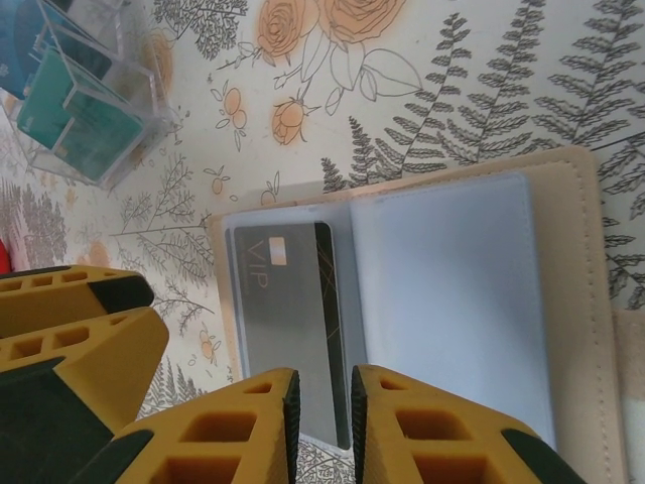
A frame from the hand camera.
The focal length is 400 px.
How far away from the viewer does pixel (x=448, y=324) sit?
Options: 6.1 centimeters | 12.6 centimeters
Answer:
12.6 centimeters
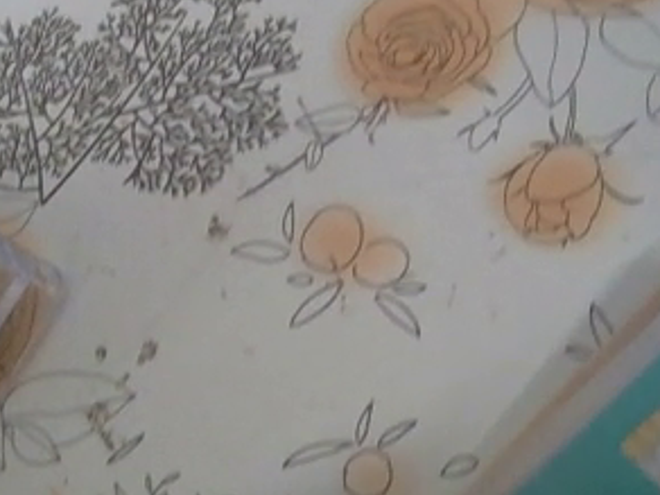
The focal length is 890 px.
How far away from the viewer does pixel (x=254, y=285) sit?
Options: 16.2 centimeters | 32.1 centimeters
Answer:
16.2 centimeters
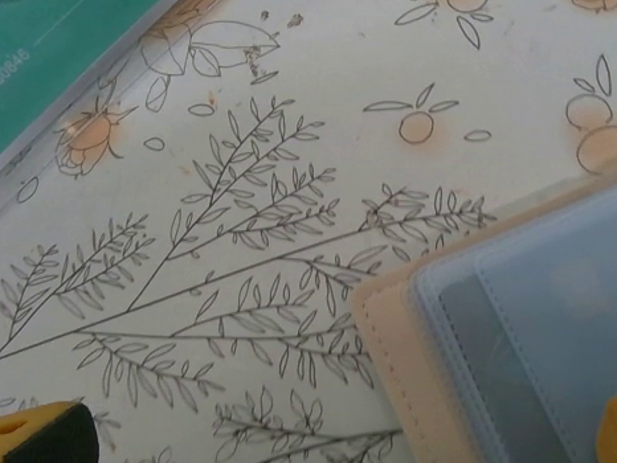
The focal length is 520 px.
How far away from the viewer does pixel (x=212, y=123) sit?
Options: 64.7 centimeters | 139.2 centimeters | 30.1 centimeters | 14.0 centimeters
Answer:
14.0 centimeters
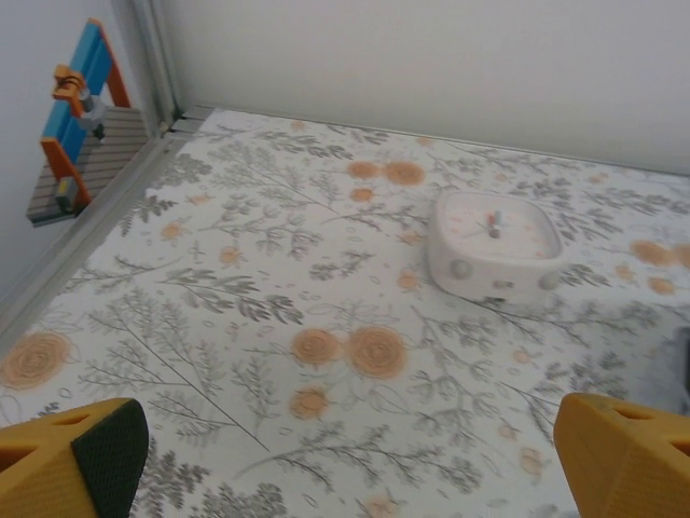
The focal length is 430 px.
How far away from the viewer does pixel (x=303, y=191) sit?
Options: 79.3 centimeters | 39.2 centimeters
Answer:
39.2 centimeters
